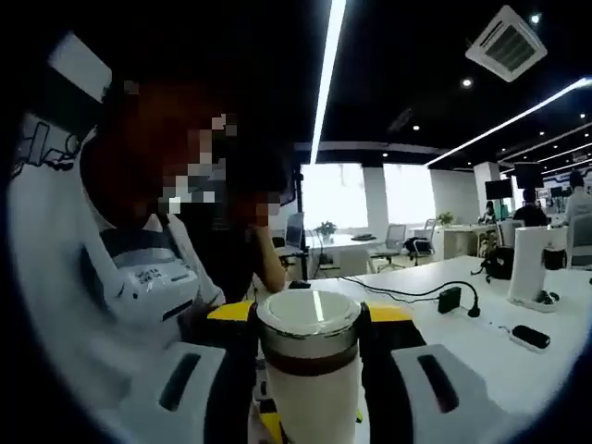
- Need depth of the adapter at x=450, y=299 from the camera. Use metres.
= 0.39
- Identify whichever of the spot at pixel x=457, y=290 and the spot at pixel x=405, y=204 lies farther from the camera.
= spot at pixel x=405, y=204
- How much distance separates the camera from the spot at pixel x=352, y=154, in metres?
= 4.96
